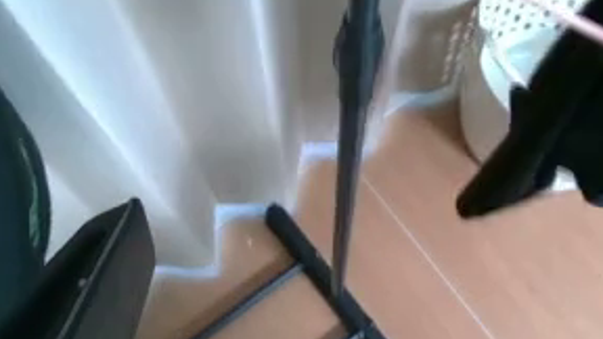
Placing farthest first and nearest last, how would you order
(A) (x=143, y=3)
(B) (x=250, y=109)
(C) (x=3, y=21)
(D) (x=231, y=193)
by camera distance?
(D) (x=231, y=193) → (B) (x=250, y=109) → (A) (x=143, y=3) → (C) (x=3, y=21)

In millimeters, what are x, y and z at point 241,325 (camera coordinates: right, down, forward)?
(-104, 279, 1220)

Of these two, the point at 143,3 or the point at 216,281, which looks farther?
the point at 216,281

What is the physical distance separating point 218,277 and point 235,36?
631 mm

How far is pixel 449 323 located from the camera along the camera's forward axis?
47.10 inches

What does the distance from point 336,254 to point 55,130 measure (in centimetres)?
40.5

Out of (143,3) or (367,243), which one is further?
(367,243)

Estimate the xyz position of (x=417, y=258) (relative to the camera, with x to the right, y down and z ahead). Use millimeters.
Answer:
(217, 163, 1248)

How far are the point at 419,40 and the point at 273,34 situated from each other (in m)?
0.452

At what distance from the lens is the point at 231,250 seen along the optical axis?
1280mm

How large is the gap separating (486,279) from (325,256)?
0.300 meters

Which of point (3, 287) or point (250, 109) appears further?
point (250, 109)

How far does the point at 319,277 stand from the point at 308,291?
1.45 inches

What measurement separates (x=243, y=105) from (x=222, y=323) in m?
0.487

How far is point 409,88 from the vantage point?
1.313 metres

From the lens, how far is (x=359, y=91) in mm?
502

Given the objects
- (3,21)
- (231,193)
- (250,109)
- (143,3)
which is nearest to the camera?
(3,21)

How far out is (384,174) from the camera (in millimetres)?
1321

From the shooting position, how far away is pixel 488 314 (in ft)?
3.929

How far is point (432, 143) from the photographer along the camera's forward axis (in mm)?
1344

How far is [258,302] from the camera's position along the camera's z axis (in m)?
1.233

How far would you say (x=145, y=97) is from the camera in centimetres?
80.0

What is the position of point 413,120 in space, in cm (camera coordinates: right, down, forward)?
(22.6, -9.7, 136.8)
